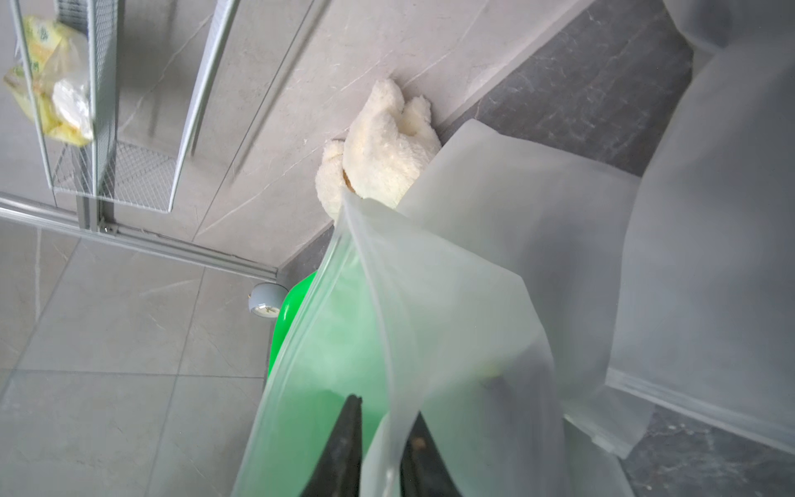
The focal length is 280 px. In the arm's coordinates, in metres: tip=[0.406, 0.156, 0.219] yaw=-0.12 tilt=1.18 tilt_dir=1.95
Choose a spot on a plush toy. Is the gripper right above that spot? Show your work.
Plush toy: pixel (390, 145)
Going straight down, the gripper lands at: (577, 409)
Offset right in the image ≈ -0.093 m
Offset up in the image ≈ 0.251 m
Image right, in the arm's axes = (cos(yaw), sin(yaw)) = (cos(-0.12), sin(-0.12)) = (0.993, -0.120)
Image up, in the arm's axes = (-sin(yaw), cos(yaw)) = (0.120, 0.993)
Move = offset right × image right + offset up × image up = -0.093 × (0.993, -0.120) + 0.251 × (0.120, 0.993) = (-0.062, 0.260) m
New position = tip + move = (0.406, 0.156) + (-0.062, 0.260) = (0.344, 0.416) m
Distance to move = √((-0.062)² + 0.260²) = 0.267 m
Lined up (within 0.02 m)? 0.267 ≥ 0.02, so no
